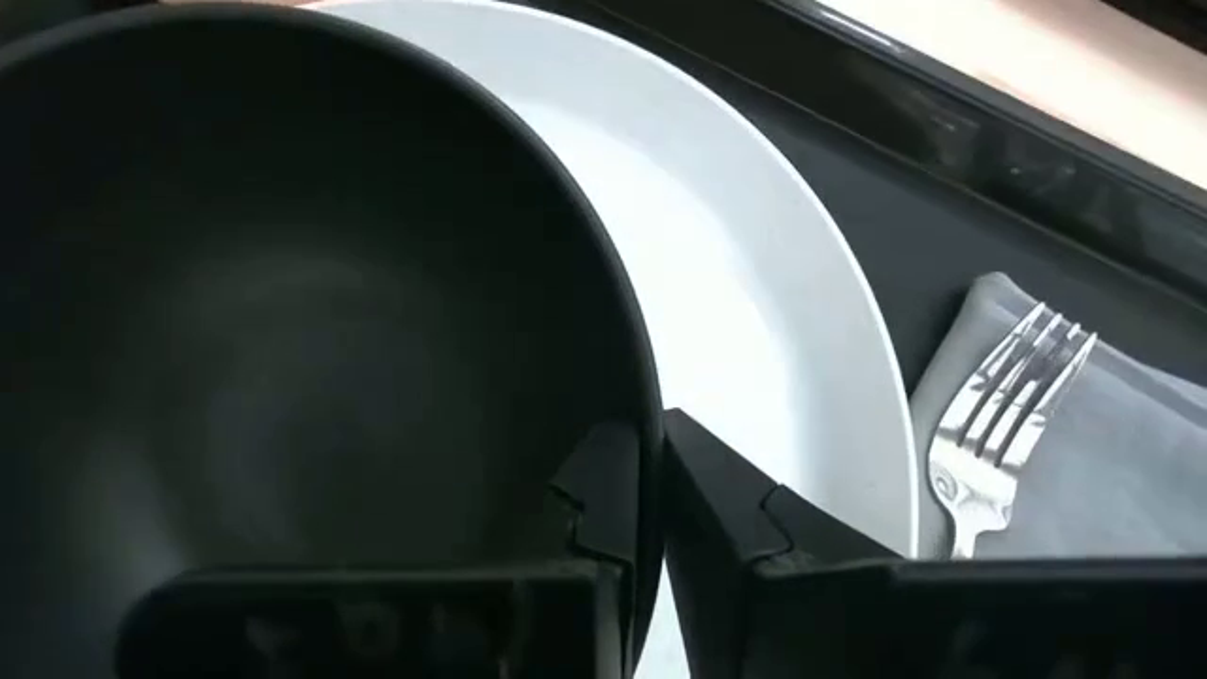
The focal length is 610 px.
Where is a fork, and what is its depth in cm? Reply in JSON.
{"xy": [994, 421], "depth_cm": 18.5}
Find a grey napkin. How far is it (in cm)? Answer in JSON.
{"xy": [1113, 483], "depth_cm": 18.3}
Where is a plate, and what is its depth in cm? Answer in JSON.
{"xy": [768, 336], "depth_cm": 17.9}
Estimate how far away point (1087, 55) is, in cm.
21.2
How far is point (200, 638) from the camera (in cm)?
3.5
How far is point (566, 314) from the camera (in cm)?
12.5
